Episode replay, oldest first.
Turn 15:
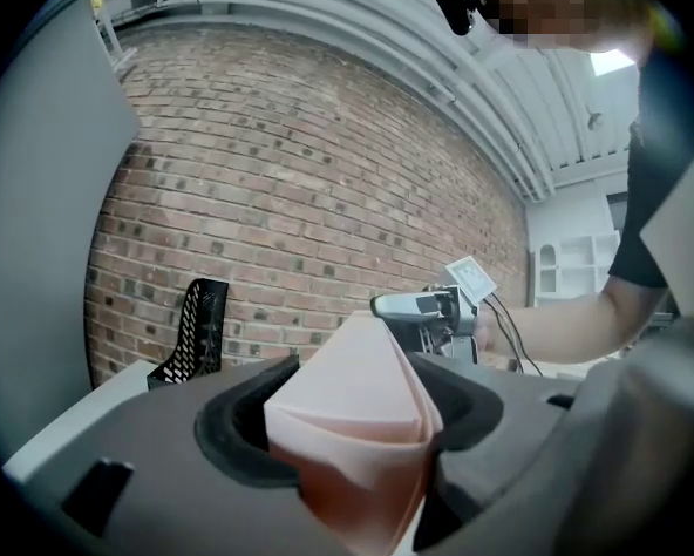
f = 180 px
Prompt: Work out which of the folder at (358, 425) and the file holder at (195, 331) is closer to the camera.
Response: folder

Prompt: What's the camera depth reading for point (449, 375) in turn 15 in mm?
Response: 75

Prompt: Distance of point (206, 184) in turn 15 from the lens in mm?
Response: 431

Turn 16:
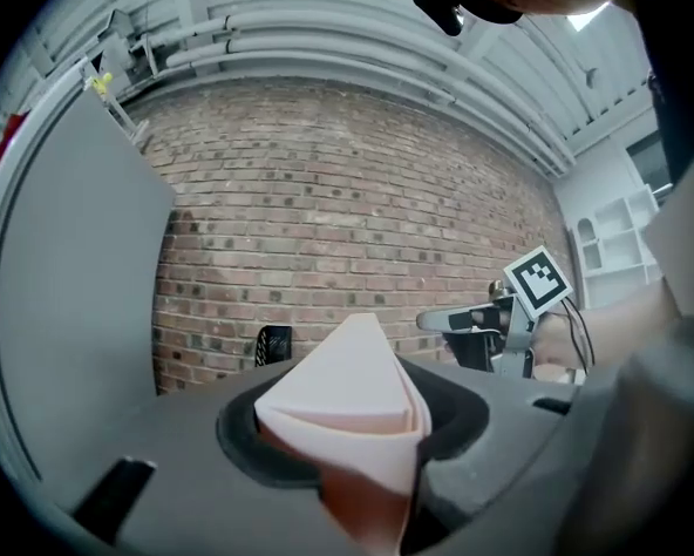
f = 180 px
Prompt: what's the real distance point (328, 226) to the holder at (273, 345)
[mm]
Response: 453

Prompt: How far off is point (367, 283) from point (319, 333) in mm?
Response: 242

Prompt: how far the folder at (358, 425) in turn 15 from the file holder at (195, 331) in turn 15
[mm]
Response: 570

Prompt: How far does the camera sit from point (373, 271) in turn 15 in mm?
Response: 676

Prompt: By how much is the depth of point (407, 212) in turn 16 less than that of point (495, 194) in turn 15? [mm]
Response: 499

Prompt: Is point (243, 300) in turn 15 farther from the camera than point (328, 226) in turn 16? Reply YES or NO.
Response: NO

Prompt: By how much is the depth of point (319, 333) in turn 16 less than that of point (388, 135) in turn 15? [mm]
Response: 136

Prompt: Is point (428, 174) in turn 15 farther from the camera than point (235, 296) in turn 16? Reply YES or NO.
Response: YES

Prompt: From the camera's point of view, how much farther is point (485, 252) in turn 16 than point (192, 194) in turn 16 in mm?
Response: 242

